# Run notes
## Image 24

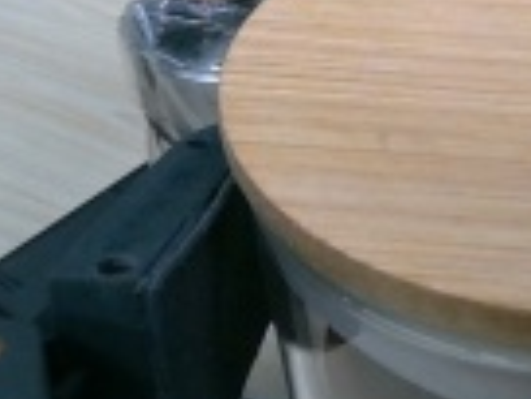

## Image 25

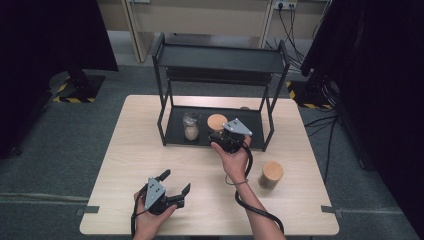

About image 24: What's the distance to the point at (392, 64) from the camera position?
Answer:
Roughly 6.7 cm.
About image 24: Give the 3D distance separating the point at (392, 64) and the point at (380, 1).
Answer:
Roughly 1.0 cm.
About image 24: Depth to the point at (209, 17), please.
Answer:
Roughly 17.9 cm.
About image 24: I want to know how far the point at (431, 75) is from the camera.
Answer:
Roughly 6.5 cm.
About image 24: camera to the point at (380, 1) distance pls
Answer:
Roughly 7.4 cm.
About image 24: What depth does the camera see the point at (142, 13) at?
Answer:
Roughly 18.4 cm.
